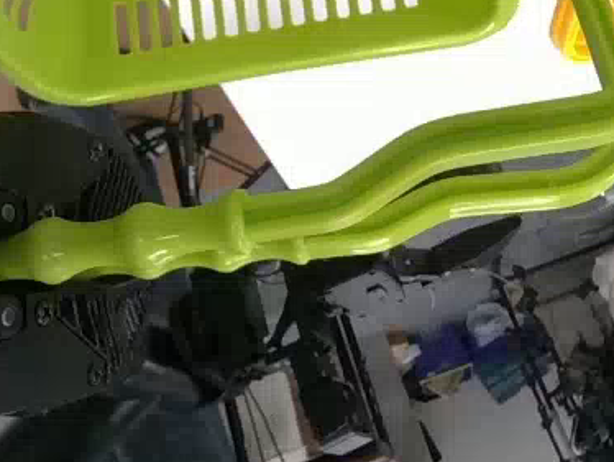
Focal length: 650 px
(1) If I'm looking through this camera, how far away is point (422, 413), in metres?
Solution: It's about 4.905 m away.
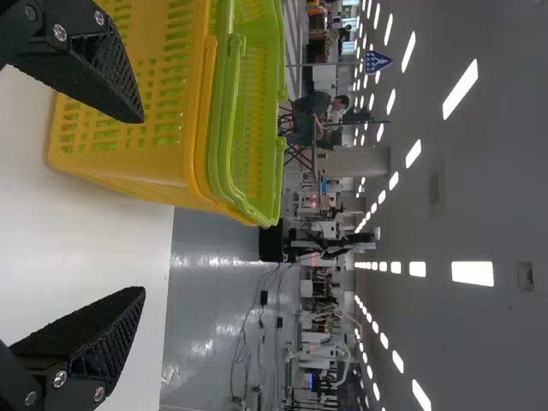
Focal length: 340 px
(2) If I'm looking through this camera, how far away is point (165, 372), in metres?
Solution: It's about 2.058 m away.
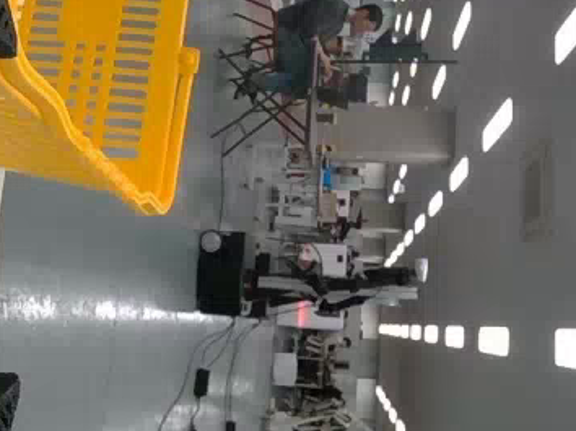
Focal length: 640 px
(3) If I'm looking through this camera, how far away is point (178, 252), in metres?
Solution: It's about 3.975 m away.
